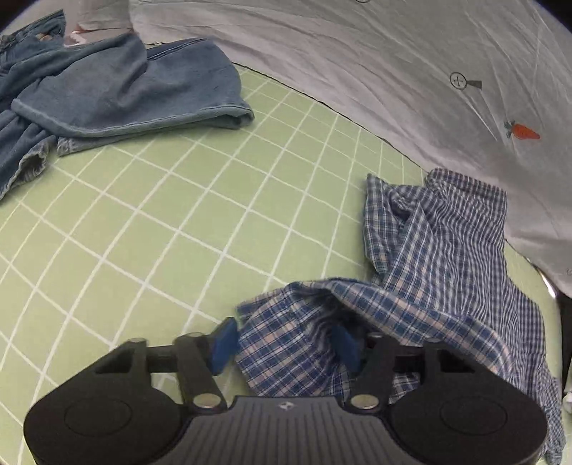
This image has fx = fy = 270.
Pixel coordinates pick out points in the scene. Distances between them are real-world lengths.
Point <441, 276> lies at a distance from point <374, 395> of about 23.3 centimeters.
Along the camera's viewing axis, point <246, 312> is 16.9 centimeters out.
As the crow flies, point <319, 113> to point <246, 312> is 29.7 centimeters.
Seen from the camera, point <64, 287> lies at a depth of 13.9 centimeters.
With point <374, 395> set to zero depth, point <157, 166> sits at 14.4 centimeters.
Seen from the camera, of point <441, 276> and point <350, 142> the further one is point <350, 142>.
